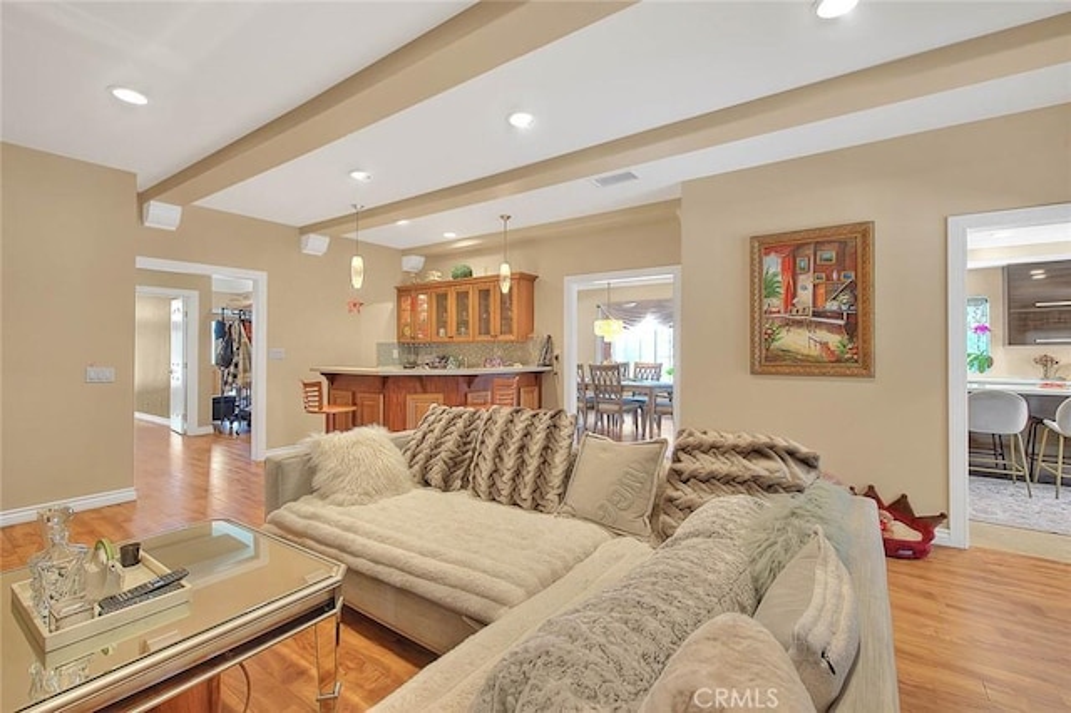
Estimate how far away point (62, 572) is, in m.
1.32
